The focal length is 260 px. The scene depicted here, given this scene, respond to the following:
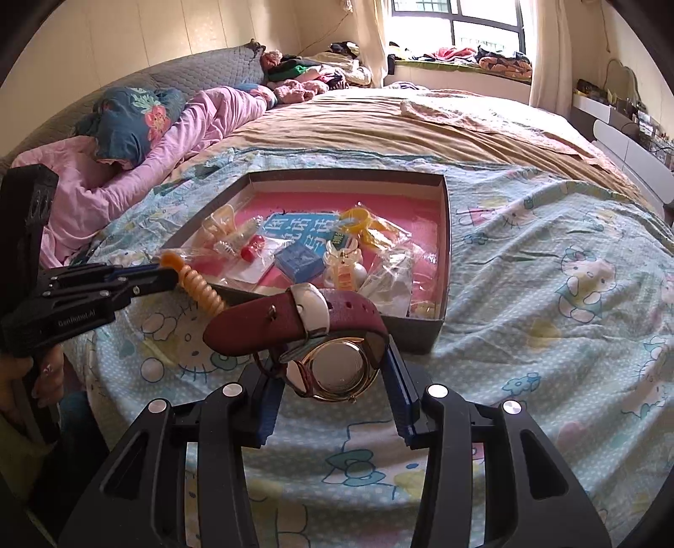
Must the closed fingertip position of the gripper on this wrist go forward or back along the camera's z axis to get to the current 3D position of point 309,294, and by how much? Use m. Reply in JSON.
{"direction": "back", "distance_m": 0.053}

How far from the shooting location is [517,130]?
1.784 feet

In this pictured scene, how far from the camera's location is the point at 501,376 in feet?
0.476

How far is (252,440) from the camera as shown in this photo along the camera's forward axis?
0.207ft

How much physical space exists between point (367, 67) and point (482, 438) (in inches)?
103.40

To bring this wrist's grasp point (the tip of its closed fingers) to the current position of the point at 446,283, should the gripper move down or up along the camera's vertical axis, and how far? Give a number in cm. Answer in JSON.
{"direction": "up", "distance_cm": 3.2}

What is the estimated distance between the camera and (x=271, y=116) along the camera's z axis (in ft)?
3.387

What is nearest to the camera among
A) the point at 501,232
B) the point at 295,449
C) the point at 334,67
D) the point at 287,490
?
the point at 287,490

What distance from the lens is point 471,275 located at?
0.703 feet

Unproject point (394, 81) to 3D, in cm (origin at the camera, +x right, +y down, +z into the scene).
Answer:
(62.0, -202.8, 206.5)

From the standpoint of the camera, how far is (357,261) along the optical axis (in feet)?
0.696

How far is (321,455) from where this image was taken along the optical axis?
129 mm

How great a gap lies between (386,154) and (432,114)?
1.177 feet

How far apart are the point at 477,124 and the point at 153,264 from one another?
78.5 centimetres

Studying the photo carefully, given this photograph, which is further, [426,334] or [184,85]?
[184,85]

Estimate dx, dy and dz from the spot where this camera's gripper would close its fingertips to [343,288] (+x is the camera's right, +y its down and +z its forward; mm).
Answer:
(6, -28, 79)

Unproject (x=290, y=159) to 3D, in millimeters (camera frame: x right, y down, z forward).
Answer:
(-94, -249, 501)

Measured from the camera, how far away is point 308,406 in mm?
157

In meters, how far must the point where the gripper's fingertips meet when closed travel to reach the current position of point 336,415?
0.057

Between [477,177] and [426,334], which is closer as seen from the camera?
[426,334]

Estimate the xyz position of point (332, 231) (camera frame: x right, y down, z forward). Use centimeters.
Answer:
(-0.2, -5.1, 28.3)

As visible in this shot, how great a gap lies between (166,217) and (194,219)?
0.190 meters

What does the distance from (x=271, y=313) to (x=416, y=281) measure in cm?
16.9

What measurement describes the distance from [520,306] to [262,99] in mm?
1446

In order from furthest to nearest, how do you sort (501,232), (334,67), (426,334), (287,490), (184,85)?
(334,67) → (184,85) → (501,232) → (426,334) → (287,490)

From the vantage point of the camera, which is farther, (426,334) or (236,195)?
(236,195)

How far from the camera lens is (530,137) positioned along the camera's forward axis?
500mm
